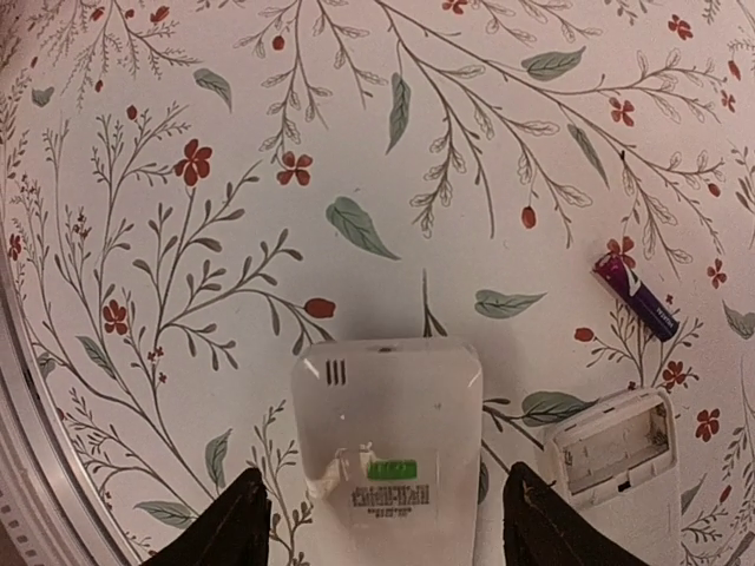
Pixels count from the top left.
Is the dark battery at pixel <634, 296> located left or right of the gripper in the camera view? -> right
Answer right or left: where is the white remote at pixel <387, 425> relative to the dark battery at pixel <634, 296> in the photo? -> left
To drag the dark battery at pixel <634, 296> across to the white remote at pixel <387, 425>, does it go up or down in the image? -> down
